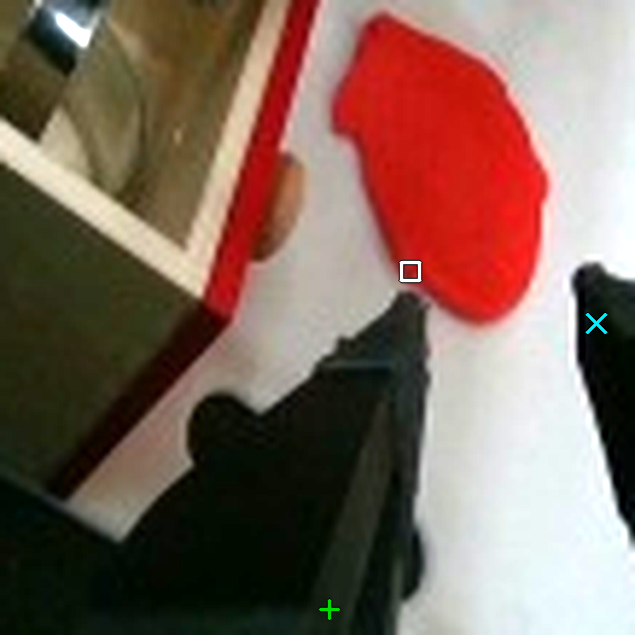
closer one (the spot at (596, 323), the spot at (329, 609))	The spot at (329, 609).
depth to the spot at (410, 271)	305mm.
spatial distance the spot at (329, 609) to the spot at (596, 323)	64mm.
